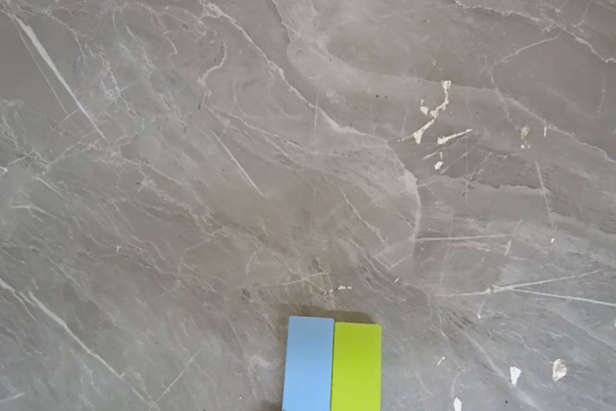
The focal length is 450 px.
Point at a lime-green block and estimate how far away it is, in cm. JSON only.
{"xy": [359, 338], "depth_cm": 27.9}
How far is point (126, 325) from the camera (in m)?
0.291
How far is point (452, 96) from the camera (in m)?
0.354
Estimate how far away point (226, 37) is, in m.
0.361
